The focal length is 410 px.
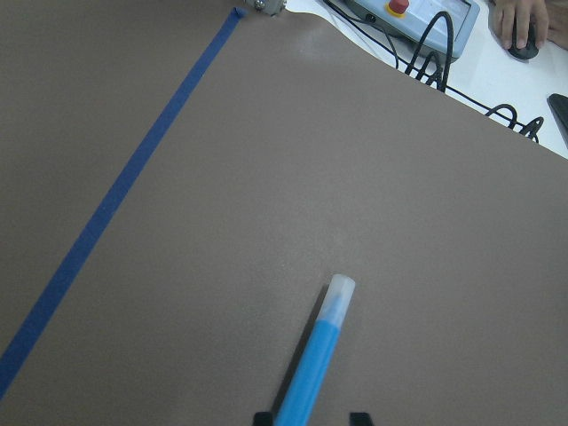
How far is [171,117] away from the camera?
0.297m

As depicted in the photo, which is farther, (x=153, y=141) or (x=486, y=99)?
(x=486, y=99)

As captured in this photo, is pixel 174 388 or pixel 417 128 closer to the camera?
pixel 174 388

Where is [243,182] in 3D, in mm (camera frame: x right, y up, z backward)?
(-28, 23, -290)

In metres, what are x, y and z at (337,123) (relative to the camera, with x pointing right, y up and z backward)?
(0.046, 0.079, -0.356)

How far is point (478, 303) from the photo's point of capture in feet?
1.018

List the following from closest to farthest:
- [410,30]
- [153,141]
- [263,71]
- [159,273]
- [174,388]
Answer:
[174,388], [159,273], [153,141], [263,71], [410,30]

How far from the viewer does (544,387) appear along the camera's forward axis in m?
0.292

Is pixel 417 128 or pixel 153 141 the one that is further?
pixel 417 128

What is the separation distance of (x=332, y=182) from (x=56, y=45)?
224 millimetres

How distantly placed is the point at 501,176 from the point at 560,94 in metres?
0.476

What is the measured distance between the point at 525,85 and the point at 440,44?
0.218 m

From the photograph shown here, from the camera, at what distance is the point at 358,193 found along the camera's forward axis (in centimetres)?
32.4

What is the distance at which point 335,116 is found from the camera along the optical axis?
360 mm

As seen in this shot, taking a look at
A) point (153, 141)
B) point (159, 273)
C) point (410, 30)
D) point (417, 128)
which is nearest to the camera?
point (159, 273)

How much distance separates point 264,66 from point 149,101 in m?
0.112

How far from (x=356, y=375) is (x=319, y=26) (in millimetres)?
325

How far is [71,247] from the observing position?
228 millimetres

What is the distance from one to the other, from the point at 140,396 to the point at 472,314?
0.233 metres

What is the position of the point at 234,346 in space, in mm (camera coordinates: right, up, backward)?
(-28, -74, -231)

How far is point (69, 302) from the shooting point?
0.700 ft

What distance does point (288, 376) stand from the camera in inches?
9.16

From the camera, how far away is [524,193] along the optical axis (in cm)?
40.0
